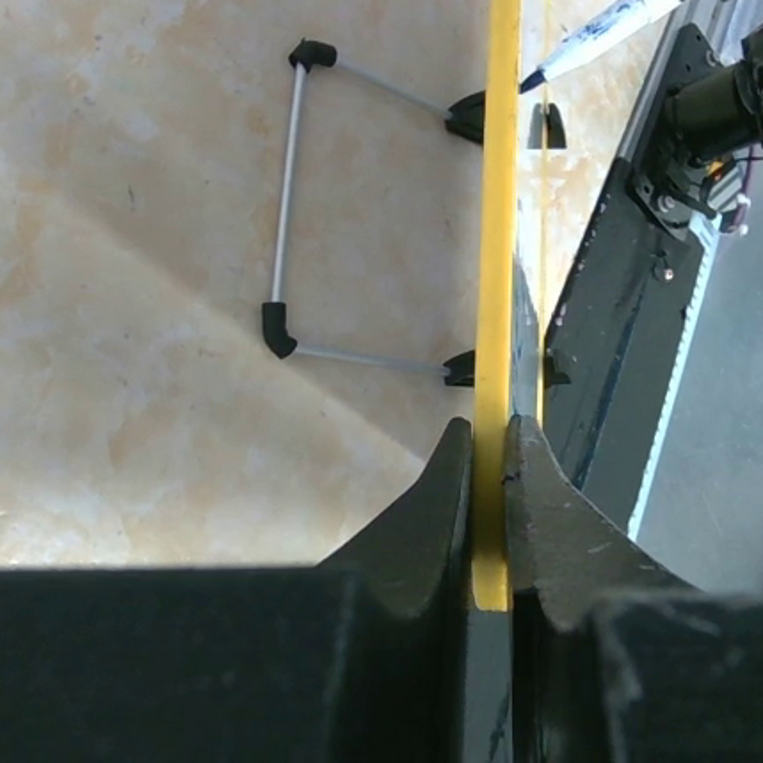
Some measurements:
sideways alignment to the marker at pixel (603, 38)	2.7 centimetres right
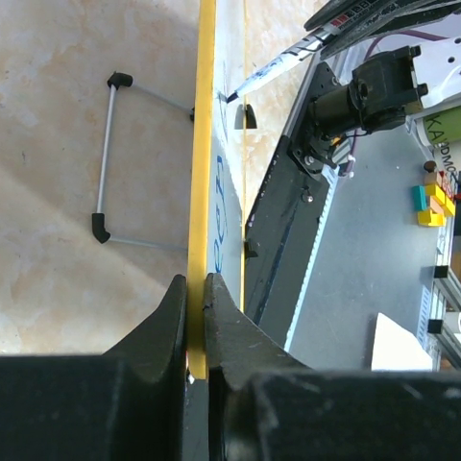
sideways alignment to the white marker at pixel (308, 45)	5.9 centimetres right
